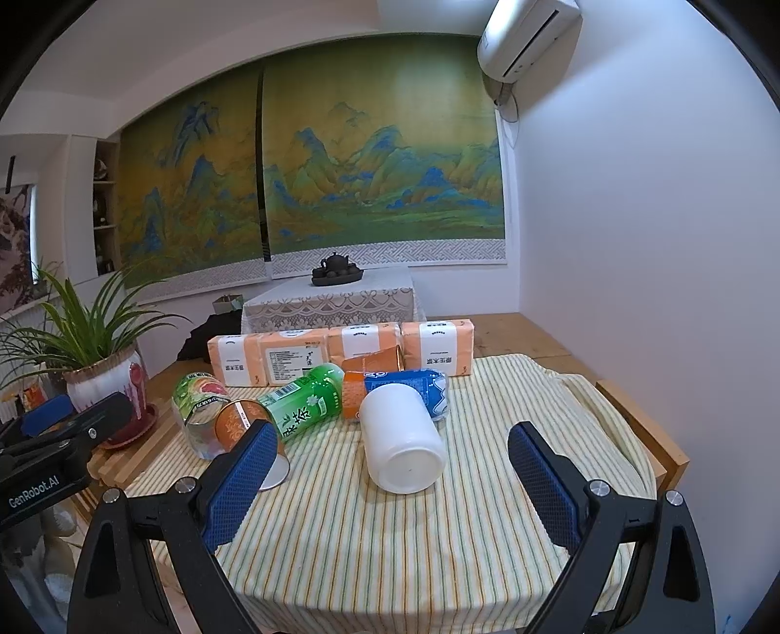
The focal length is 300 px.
[request] What should the robot do to move the white plastic cup at (404, 447) to where the green bottle at (310, 399) is? Give the distances along the camera's left/right, up/down and forward/back. (in m)
[reply] left by 0.109 m, then up by 0.016 m, then forward by 0.115 m
[request] is the white plastic cup narrow enough for a gripper opening of 0.1 m?
[reply] yes
